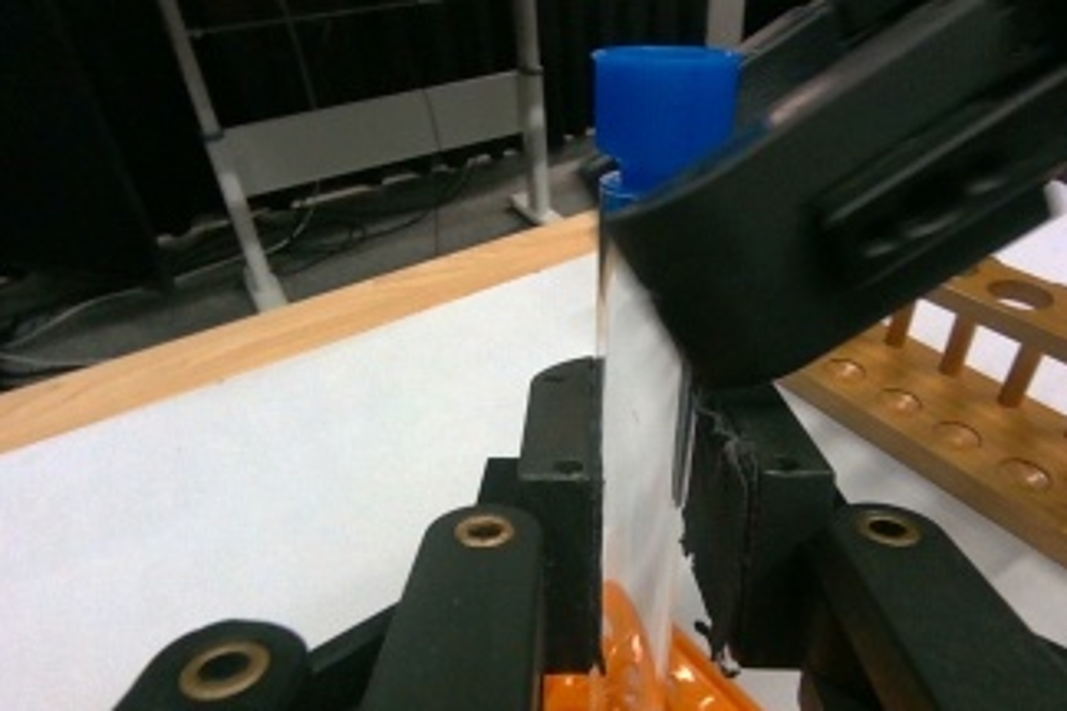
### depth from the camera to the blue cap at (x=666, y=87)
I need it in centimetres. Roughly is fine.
7 centimetres

